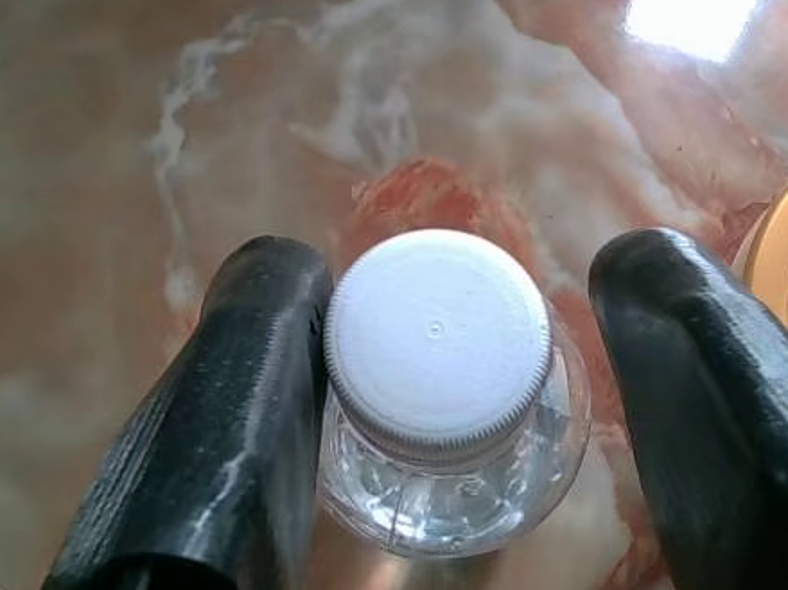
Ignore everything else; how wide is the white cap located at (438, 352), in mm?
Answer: 27
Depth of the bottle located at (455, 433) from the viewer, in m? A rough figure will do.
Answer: 0.08
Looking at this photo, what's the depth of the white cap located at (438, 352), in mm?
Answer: 88
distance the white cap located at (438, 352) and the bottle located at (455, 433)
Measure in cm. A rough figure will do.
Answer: 1
